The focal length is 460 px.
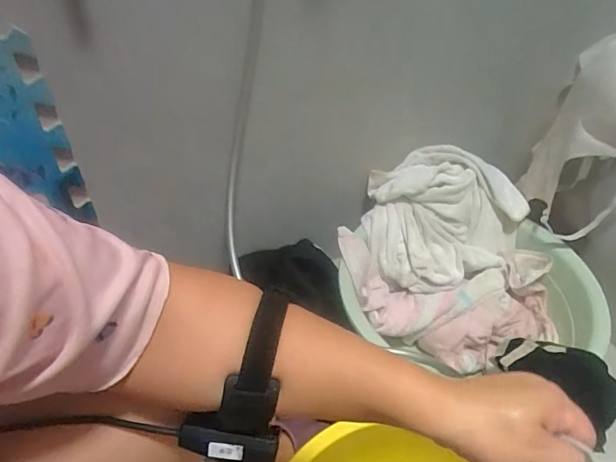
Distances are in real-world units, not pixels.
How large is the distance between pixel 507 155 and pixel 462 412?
991 millimetres

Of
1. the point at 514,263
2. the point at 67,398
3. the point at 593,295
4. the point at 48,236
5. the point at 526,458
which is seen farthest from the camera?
the point at 514,263

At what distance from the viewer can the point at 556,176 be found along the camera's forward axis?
0.799m

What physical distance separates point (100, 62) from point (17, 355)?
476 millimetres

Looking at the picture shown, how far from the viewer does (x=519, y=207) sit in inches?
35.64

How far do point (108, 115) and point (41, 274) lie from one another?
1.645ft

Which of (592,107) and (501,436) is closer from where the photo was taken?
(501,436)

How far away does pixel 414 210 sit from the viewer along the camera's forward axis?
908 mm

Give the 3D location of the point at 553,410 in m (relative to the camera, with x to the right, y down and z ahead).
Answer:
(0.157, 0.115, 0.280)

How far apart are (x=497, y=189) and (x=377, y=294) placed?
1.096 feet

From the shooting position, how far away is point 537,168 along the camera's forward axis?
0.858 meters

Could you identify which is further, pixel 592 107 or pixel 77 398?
pixel 592 107

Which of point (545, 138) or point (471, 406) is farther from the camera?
point (545, 138)

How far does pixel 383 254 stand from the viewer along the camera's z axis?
884 millimetres

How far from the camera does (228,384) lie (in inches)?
11.50

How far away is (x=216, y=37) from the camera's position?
71.0 cm

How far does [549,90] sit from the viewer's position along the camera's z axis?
93.8cm

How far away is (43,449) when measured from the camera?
0.348 m

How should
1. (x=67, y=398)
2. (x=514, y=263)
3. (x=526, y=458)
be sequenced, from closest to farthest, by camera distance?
1. (x=526, y=458)
2. (x=67, y=398)
3. (x=514, y=263)

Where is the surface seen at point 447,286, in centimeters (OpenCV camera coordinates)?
(27.0, 10.8, 86.5)

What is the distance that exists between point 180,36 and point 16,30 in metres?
0.269

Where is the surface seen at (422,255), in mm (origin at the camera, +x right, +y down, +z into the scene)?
(229, 49, 889)

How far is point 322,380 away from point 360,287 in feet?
1.775
